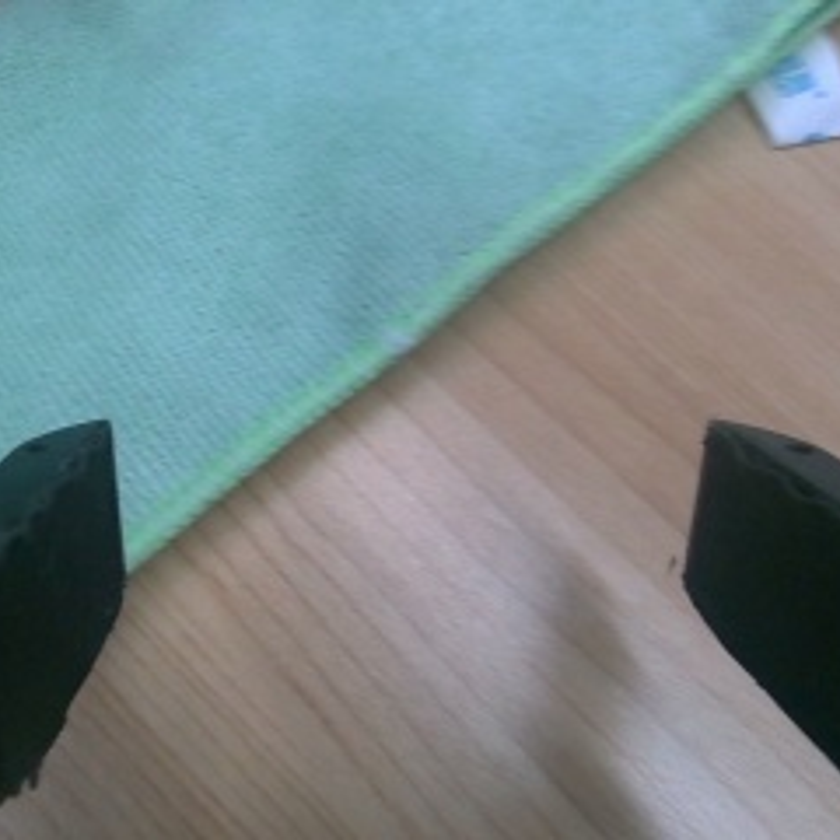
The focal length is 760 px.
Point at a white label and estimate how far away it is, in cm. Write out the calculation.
Pixel: (806, 92)
Edge pixels: (787, 56), (821, 141)
Size in pixels = √((821 - 787)² + (141 - 56)²) = 92 px
Real size ≈ 2.1 cm
Depth = focal length × real size / size in pixels = 760 × 2.1 / 92 = 17.3 cm
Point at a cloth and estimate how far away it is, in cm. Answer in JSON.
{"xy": [176, 225], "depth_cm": 14.6}
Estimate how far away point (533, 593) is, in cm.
12.4
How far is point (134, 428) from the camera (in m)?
0.128
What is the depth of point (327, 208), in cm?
14.5
